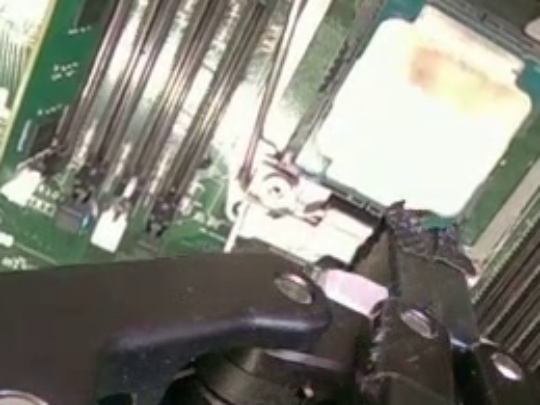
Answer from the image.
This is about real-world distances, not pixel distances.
What is the direct line distance between point x=183, y=335 and point x=115, y=169?

5.3 inches

checking depth order, point x=183, y=335 or point x=487, y=144 nearer the camera?

Point x=183, y=335

Checking: how far is point x=115, y=169 from my camera right now?

8.8 inches

Give the depth of point x=304, y=389 relative to the camera.

4.3 inches

Where along the depth axis is point x=104, y=181, counting from the camera?

8.8 inches

Estimate the camera's range to point x=482, y=79.

7.9 inches

